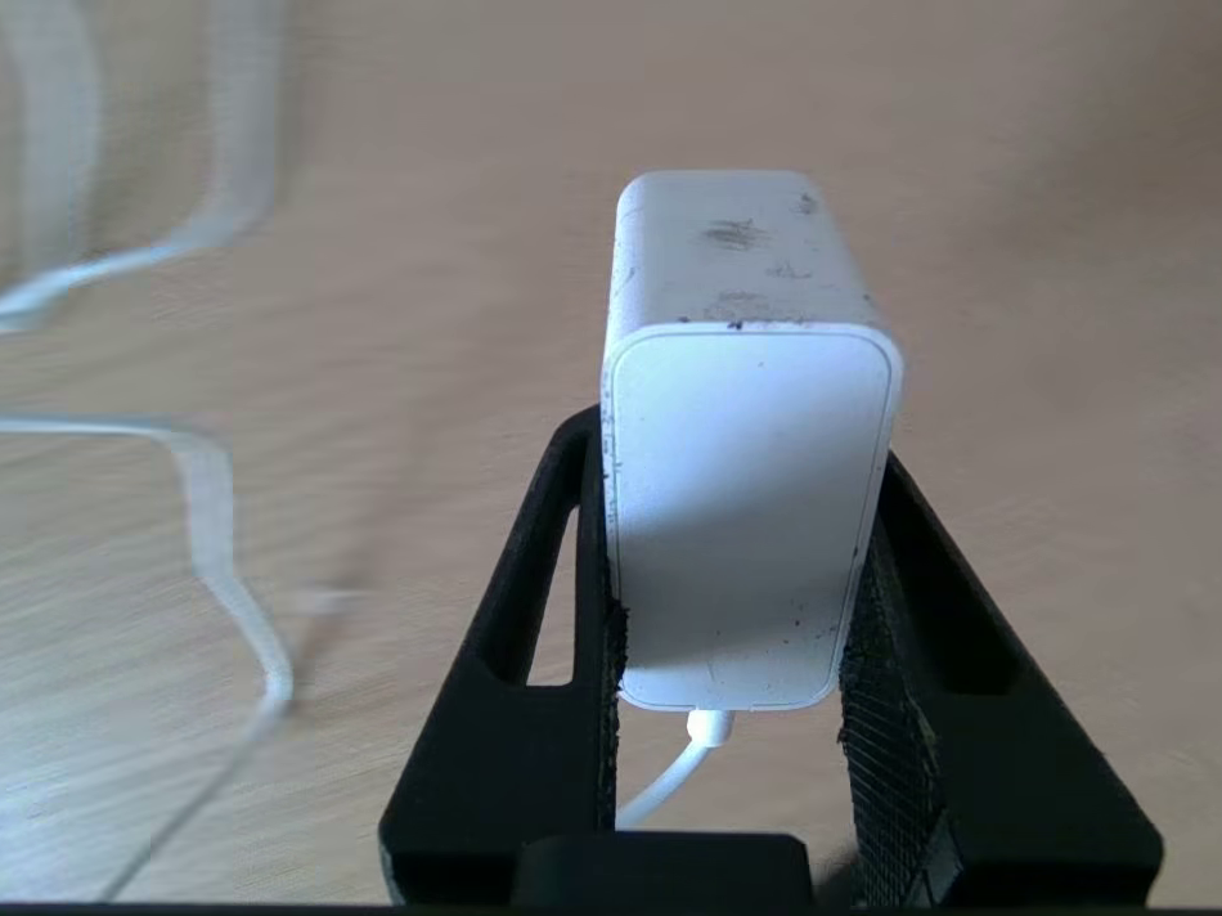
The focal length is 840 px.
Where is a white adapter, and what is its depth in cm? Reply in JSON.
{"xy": [750, 384], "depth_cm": 8.3}
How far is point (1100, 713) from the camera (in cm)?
23.0
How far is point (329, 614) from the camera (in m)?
0.233
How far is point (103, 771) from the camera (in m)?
0.241
